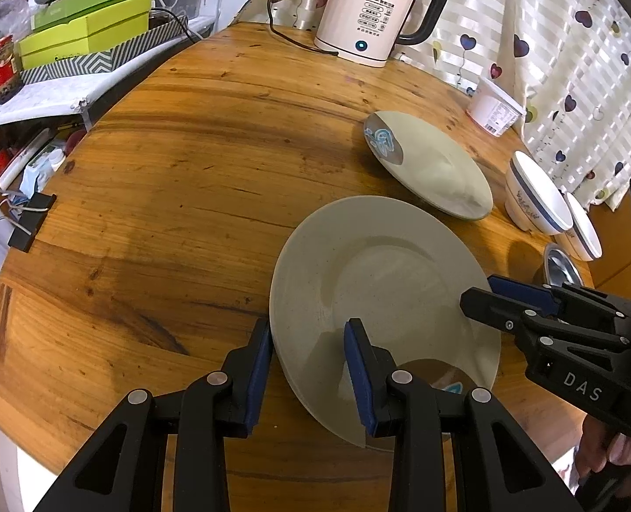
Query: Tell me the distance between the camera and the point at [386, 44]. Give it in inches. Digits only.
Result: 14.2
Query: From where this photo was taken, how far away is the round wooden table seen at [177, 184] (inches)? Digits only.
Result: 6.4
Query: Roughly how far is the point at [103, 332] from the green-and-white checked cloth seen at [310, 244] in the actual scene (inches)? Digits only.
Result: no green-and-white checked cloth visible
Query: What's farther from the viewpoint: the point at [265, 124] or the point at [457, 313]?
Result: point at [265, 124]
